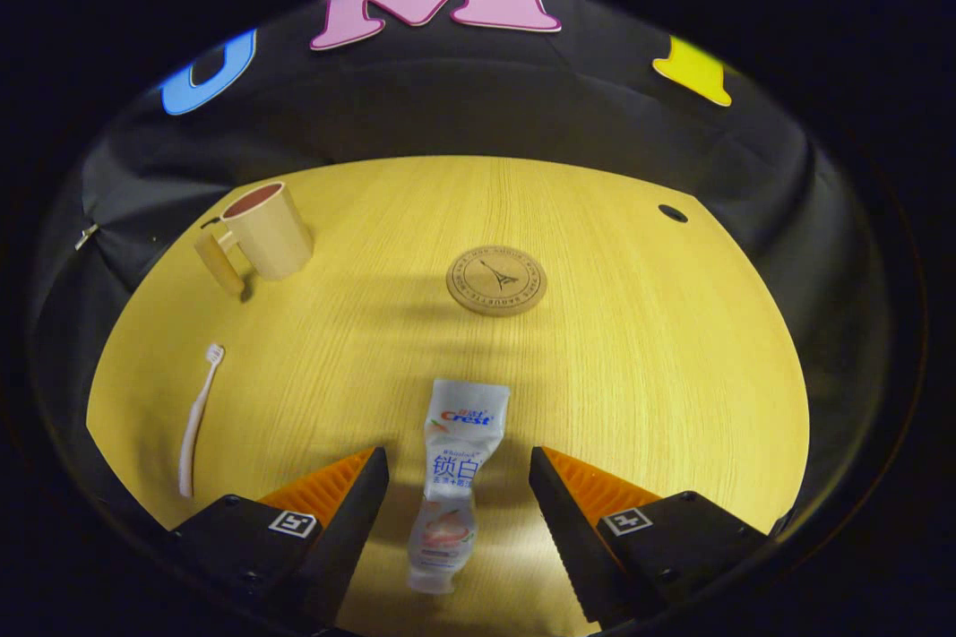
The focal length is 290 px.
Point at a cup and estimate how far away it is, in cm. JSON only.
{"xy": [269, 231], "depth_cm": 22.0}
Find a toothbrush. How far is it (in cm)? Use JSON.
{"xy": [213, 350], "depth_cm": 21.1}
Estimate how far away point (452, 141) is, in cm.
41.4
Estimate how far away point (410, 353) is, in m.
0.214
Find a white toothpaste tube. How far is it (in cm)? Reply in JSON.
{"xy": [448, 507], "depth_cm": 12.0}
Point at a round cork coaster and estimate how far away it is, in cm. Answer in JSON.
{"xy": [495, 279], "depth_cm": 25.5}
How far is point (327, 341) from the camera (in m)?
0.222
